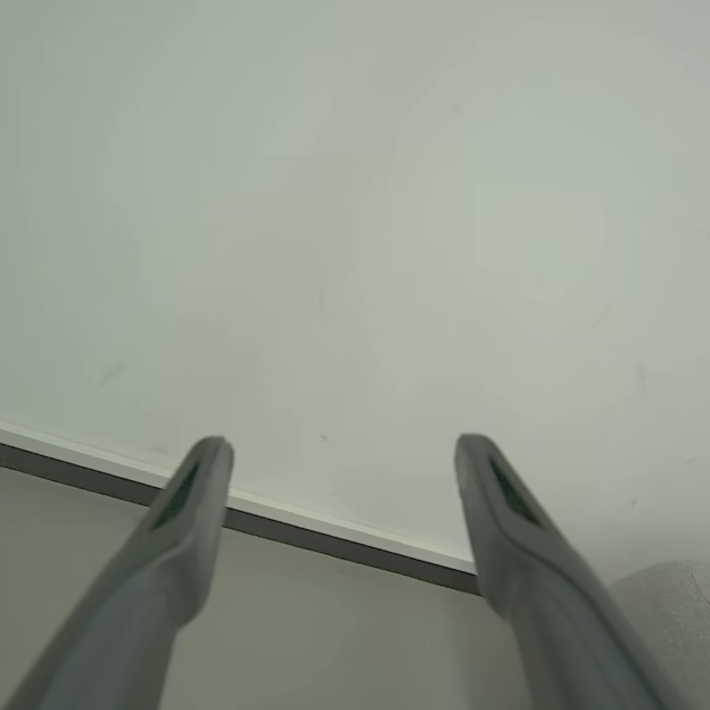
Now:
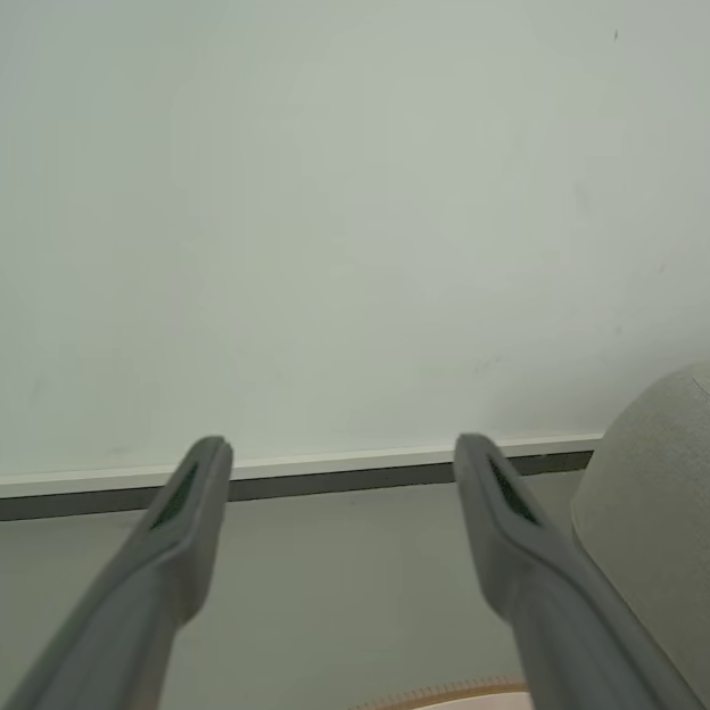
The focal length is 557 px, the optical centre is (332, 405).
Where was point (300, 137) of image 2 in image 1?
[424, 248]
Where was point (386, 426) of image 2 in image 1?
[398, 513]
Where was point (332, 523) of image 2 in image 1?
[319, 585]
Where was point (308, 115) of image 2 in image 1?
[438, 233]
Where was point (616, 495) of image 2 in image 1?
hidden
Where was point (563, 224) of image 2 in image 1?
[618, 395]
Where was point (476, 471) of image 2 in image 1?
on the gripper
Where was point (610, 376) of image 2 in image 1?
[613, 539]
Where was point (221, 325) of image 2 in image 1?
[292, 376]
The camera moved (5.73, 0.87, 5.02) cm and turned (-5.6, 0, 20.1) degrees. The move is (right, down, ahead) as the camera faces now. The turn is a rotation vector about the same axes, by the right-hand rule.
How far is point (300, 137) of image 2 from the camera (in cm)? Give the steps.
In image 1: (424, 248)
Lens distortion: small
Corrected for the turn = (424, 248) rotated by (5.6, 0, -20.1) degrees = (356, 165)
Parallax in x = 356 - 300 = 56 px
Pixels from centre = 356 - 332 = 24 px
Depth = (focal length × move right - pixels from centre × move ahead) / parallax = (557 × 5.73 - 24 × 5.02) / 56 = (3191.61 - 120.48) / 56 = 3071.13 / 56 = 54.8 cm
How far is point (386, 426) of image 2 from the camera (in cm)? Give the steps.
In image 1: (398, 513)
Lens distortion: small
Corrected for the turn = (398, 513) rotated by (5.6, 0, -20.1) degrees = (421, 430)
Parallax in x = 421 - 386 = 35 px
Pixels from centre = 421 - 332 = 89 px
Depth = (focal length × move right - pixels from centre × move ahead) / parallax = (557 × 5.73 - 89 × 5.02) / 35 = (3191.61 - 446.78) / 35 = 2744.83 / 35 = 78.4 cm
